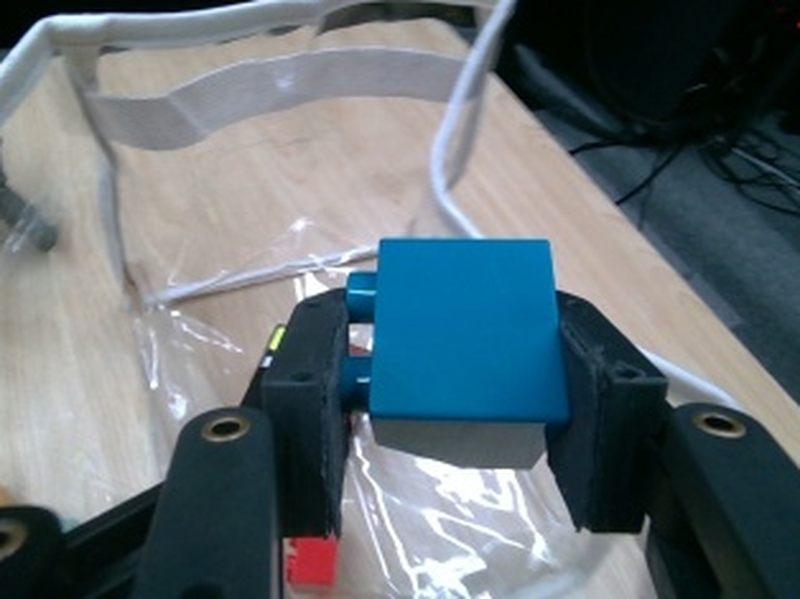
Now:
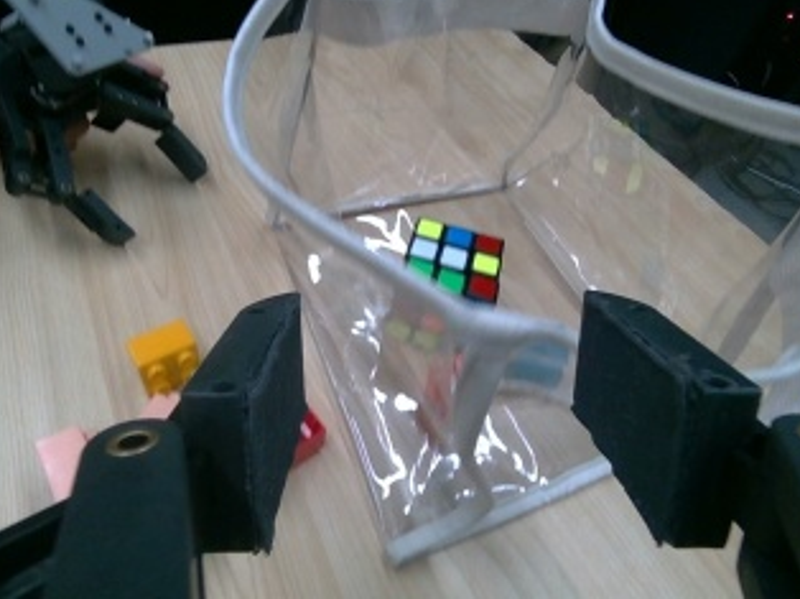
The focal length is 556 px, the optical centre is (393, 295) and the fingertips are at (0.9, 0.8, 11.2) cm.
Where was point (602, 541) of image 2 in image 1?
out of view
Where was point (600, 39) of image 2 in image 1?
[431, 180]
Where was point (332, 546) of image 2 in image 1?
out of view
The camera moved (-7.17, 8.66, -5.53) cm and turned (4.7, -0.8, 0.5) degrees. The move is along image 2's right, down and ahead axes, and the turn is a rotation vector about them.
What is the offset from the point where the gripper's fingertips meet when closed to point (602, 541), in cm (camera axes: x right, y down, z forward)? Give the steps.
Match in image 1: out of view, so can't triangulate
Depth by eye ≈ 28.6 cm
Right of the camera ≈ 10.9 cm
Down from the camera ≈ 12.8 cm
Offset = (right, down, depth) - fingertips = (10.9, 12.8, 28.6) - (0.9, 0.8, 11.2) = (10.0, 12.0, 17.4) cm
Would closing now pinch that exact spot? no
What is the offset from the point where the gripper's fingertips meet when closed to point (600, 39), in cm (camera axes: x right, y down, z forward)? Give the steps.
Match in image 1: (431, 180)
Lens distortion: small
Corrected for the turn = (431, 180) rotated by (-4.7, 0.8, -0.5) degrees = (437, 226)
Parallax in y = 226 - 39 = 187 px
Pixels from centre = 226 - 295 = -69 px
Depth = (focal length · move down - pixels from centre · move ahead) / parallax = (556 · 8.66 - (-69) · (-5.53)) / 187 = (4814.96 - 381.57) / 187 = 4433.39 / 187 = 23.7 cm
Right of the camera = (x - centre x) · depth / focal length = (600 - 393) · 23.7 / 556 = 8.8 cm
Down from the camera = (y - centre y) · depth / focal length = (39 - 295) · 23.7 / 556 = -10.9 cm
Offset = (right, down, depth) - fingertips = (8.8, -10.9, 23.7) - (0.9, 0.8, 11.2) = (7.9, -11.7, 12.5) cm
Would closing now pinch that exact spot? no
